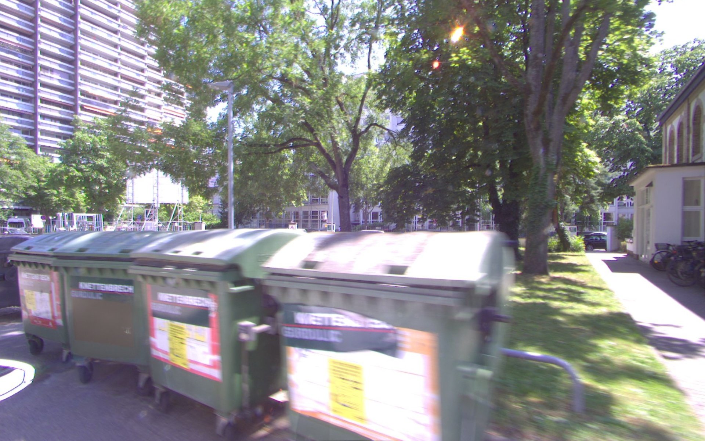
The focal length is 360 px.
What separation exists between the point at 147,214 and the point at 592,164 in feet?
167

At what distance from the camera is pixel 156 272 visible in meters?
2.67

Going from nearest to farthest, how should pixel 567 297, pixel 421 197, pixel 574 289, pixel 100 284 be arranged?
pixel 100 284 < pixel 567 297 < pixel 574 289 < pixel 421 197

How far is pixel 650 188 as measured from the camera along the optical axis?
1558 centimetres

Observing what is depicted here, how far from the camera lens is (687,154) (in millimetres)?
17010

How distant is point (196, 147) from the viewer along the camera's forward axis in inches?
526

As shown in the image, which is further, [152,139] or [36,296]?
[152,139]

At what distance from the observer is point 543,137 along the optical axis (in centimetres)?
947

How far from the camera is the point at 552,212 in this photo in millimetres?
9498

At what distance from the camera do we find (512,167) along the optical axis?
52.4 feet

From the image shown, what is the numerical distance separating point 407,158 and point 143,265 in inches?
795

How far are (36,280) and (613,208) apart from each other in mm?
64192

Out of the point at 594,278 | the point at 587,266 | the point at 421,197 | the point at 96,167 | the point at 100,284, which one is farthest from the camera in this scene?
the point at 96,167

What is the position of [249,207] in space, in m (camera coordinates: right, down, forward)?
(-14.80, -2.70, 51.69)

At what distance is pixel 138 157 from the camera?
10740 mm

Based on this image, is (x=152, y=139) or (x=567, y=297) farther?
(x=152, y=139)

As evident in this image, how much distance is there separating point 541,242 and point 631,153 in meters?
23.7

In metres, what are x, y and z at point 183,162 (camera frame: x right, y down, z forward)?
(-5.17, -1.90, 11.02)

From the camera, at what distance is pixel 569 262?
15.8m

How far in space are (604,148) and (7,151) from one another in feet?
181

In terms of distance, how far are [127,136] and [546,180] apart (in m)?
12.5

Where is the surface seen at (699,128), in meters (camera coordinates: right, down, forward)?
(15.75, -4.31, 16.38)
